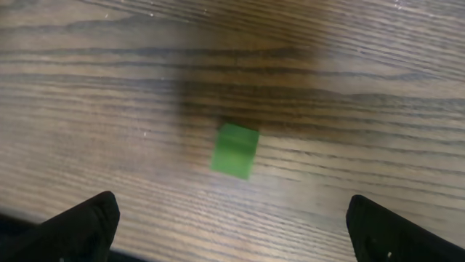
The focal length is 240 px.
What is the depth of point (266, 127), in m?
0.167
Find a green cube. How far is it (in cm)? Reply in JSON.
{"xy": [235, 151], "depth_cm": 14.6}
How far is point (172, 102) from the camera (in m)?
0.172
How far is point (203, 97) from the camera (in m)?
0.167
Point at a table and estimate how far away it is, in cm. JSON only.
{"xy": [363, 86], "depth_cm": 14.9}
